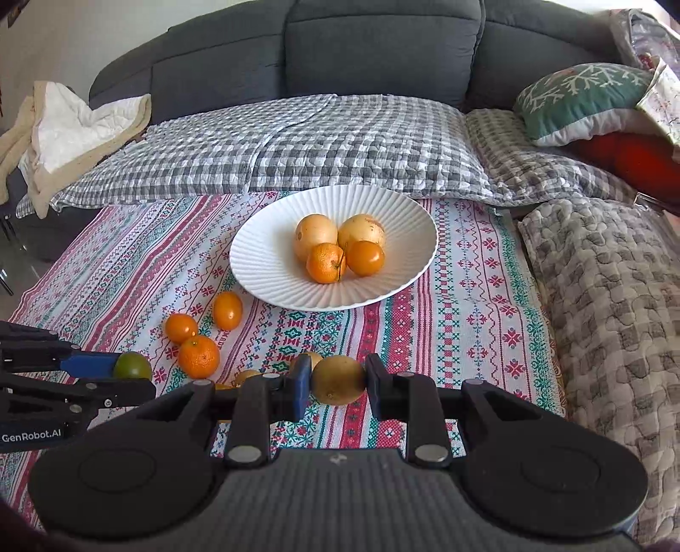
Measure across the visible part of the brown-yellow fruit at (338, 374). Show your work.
Physical size ≈ 2.2 cm
Edge pixels: (338, 355), (338, 406)
Size in pixels = 406 - 355 = 51 px
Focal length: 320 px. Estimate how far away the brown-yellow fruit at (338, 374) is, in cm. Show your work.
Distance from the camera = focal length · physical size / size in pixels = 320 · 2.2 / 51 = 13.8 cm
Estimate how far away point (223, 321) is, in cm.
28.1
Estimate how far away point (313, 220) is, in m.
0.317
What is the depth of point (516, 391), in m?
0.208
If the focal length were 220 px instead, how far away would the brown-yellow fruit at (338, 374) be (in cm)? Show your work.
Distance from the camera = focal length · physical size / size in pixels = 220 · 2.2 / 51 = 9.5 cm
